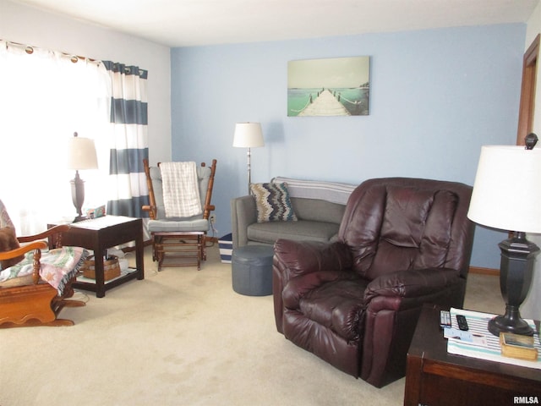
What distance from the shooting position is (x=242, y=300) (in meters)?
3.54

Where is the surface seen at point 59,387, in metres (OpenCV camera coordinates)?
(-1.12, 0.98, 2.30)

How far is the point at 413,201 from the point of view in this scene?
277 cm

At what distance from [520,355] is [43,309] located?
2.84 metres

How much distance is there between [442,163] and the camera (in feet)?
14.1

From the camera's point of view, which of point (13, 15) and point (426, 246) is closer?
point (426, 246)

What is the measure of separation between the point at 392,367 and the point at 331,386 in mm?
344

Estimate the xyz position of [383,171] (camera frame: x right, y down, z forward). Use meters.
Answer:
(1.18, -0.33, 4.54)

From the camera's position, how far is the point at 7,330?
9.62 ft

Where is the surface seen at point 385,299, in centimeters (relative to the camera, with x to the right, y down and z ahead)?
(57, 48, 216)

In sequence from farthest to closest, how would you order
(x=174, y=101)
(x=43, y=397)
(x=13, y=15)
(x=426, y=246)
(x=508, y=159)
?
(x=174, y=101)
(x=13, y=15)
(x=426, y=246)
(x=43, y=397)
(x=508, y=159)

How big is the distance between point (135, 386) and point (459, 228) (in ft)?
6.61

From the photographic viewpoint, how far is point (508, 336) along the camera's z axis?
1694mm

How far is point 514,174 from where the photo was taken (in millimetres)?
1579

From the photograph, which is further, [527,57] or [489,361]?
[527,57]

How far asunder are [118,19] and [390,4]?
7.91 ft

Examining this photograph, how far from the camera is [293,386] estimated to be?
234 centimetres

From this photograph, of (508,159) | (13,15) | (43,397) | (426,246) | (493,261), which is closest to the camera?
(508,159)

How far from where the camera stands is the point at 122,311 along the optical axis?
3295 millimetres

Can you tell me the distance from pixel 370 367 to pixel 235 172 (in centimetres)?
333

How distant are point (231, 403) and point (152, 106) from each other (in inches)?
152

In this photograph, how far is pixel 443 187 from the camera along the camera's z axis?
8.98 feet
